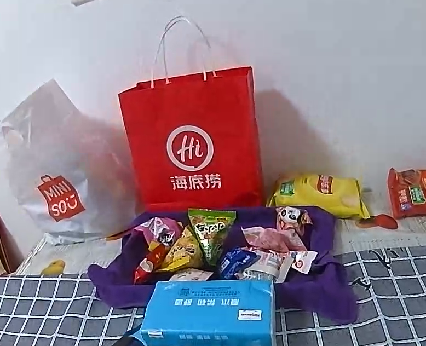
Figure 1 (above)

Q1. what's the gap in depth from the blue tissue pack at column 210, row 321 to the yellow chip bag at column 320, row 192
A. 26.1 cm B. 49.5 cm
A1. A. 26.1 cm

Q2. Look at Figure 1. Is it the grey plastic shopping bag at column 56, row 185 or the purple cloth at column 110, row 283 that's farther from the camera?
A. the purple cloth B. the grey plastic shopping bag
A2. B. the grey plastic shopping bag

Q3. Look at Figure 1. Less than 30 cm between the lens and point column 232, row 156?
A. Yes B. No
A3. B. No

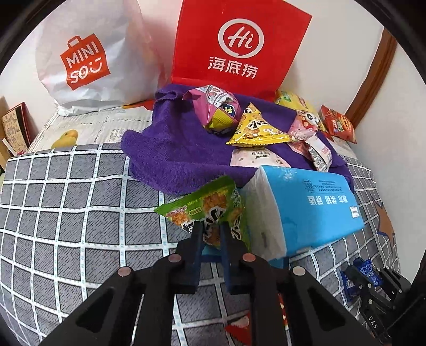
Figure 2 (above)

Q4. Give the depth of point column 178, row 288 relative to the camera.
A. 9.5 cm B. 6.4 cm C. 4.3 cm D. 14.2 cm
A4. B. 6.4 cm

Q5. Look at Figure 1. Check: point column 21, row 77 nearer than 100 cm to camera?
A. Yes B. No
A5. A. Yes

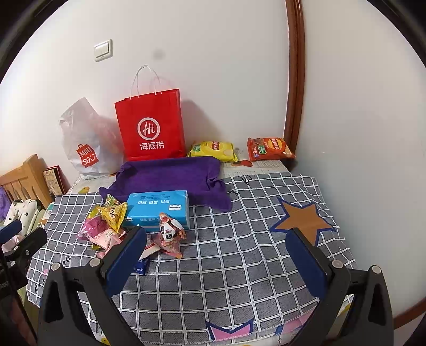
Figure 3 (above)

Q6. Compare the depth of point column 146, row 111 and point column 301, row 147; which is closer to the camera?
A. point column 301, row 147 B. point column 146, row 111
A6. B. point column 146, row 111

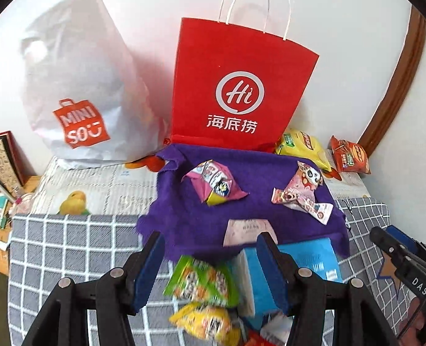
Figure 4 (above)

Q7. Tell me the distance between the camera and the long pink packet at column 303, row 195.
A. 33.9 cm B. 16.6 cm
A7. A. 33.9 cm

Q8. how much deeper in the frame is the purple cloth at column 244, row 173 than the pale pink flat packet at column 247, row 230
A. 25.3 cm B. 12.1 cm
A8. B. 12.1 cm

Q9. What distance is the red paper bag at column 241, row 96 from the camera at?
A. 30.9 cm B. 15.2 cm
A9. A. 30.9 cm

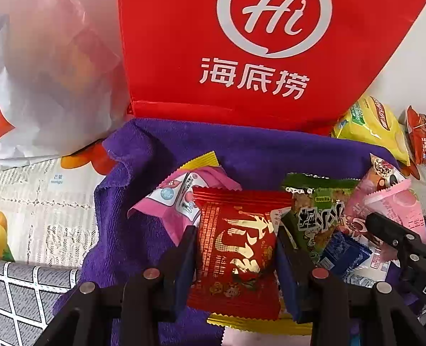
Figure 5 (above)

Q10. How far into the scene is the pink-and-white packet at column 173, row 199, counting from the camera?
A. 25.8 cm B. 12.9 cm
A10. B. 12.9 cm

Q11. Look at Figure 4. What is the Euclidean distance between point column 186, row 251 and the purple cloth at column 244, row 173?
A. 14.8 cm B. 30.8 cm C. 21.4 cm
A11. C. 21.4 cm

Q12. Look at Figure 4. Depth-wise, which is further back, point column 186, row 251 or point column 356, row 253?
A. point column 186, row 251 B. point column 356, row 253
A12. B. point column 356, row 253

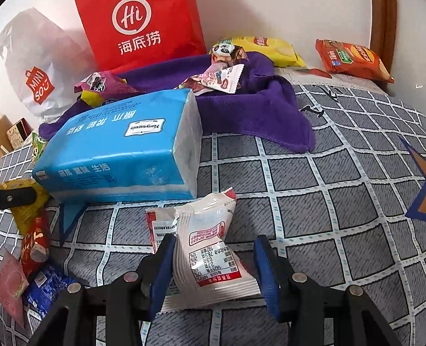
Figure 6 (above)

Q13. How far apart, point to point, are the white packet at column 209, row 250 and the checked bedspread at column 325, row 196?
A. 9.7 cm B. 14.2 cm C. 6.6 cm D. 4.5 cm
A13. A. 9.7 cm

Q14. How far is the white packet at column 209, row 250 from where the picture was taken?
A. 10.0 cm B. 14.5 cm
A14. A. 10.0 cm

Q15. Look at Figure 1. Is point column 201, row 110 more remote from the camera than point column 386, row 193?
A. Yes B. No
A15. B. No

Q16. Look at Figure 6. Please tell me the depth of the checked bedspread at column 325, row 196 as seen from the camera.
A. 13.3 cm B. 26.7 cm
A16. A. 13.3 cm

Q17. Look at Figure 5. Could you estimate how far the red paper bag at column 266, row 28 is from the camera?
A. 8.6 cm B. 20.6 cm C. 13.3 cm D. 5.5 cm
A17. C. 13.3 cm

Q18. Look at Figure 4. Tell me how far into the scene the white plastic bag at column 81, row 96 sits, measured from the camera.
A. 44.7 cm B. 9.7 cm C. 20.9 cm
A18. C. 20.9 cm

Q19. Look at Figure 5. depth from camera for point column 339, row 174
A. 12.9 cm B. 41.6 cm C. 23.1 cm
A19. C. 23.1 cm

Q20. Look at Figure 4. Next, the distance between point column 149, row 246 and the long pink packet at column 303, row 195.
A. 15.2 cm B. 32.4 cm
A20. B. 32.4 cm

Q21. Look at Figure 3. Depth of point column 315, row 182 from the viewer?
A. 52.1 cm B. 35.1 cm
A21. A. 52.1 cm

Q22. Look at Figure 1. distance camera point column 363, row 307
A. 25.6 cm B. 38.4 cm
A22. B. 38.4 cm

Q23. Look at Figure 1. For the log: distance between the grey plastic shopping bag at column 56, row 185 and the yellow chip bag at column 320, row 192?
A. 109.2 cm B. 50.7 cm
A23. B. 50.7 cm

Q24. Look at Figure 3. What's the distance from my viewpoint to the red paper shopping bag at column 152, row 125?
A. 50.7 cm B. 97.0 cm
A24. A. 50.7 cm

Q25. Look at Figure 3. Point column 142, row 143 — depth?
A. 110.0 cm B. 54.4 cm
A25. B. 54.4 cm

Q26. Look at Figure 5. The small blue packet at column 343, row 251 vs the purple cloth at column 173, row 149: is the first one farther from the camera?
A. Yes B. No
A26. B. No

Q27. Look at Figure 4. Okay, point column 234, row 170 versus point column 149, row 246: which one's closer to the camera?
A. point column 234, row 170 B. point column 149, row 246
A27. B. point column 149, row 246

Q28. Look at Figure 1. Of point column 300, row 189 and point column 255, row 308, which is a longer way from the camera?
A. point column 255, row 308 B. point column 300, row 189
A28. B. point column 300, row 189

